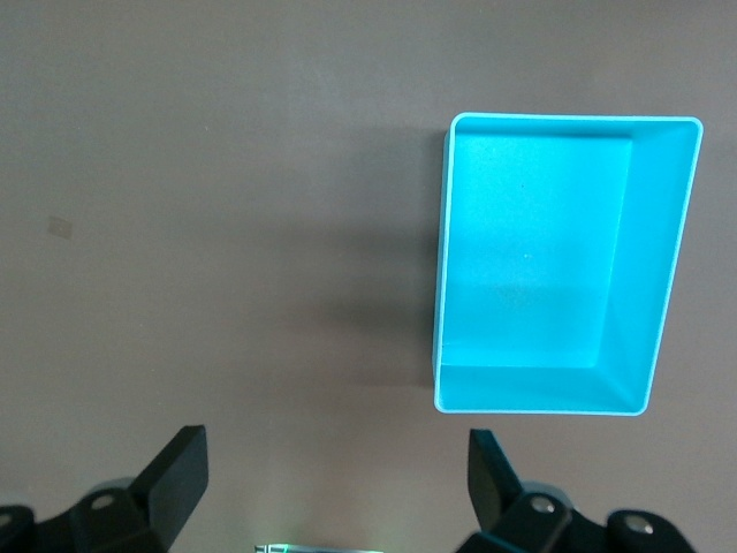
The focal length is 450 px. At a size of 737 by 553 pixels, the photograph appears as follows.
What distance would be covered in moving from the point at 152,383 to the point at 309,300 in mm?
251

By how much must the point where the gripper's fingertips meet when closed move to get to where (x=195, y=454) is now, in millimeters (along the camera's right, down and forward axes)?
(-45, -4, -23)

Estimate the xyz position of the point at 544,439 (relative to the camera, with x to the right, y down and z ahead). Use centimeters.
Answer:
(24.2, 22.6, 62.2)

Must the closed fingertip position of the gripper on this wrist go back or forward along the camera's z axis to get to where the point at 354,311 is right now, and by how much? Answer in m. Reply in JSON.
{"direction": "forward", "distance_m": 0.417}

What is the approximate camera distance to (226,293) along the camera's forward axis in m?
0.577

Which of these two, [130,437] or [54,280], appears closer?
[54,280]

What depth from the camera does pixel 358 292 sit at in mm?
574

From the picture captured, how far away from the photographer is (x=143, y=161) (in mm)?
538

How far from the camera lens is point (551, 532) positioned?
0.095m

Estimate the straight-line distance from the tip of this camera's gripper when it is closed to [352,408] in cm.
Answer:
46.7

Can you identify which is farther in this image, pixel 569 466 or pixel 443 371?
pixel 569 466

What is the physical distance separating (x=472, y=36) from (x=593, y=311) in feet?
1.204

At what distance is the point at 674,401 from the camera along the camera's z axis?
0.606 m

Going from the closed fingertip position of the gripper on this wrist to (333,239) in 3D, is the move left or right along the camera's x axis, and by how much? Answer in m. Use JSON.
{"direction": "left", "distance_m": 0.037}

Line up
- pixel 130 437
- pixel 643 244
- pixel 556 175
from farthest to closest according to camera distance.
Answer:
pixel 130 437
pixel 556 175
pixel 643 244

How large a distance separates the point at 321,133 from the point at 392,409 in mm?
374

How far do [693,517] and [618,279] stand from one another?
1.330 ft

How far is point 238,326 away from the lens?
1.930 feet

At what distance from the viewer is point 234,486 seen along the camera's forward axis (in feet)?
2.127

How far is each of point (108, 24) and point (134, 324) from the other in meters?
0.361

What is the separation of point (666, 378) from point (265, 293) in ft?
1.801

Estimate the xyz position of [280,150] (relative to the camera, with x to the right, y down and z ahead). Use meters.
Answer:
(-0.109, -0.153, 0.533)

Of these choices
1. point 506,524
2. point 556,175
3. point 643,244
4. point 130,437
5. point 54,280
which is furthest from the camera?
point 130,437

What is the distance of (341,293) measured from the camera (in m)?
0.575

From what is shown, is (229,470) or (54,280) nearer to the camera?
(54,280)

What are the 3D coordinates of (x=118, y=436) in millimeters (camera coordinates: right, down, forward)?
(-362, 226, 631)

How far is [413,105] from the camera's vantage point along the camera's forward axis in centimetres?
51.8
